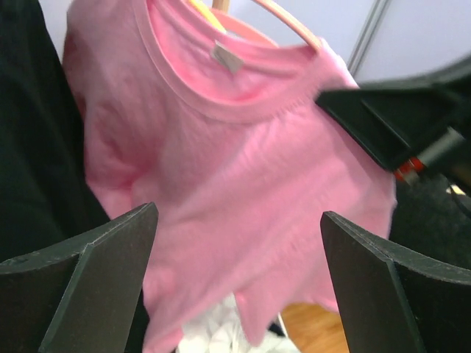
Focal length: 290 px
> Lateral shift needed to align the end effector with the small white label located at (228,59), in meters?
0.013 m to the left
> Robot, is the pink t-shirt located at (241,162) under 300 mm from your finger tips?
Yep
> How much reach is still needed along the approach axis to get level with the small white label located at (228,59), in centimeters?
Roughly 16.8 cm
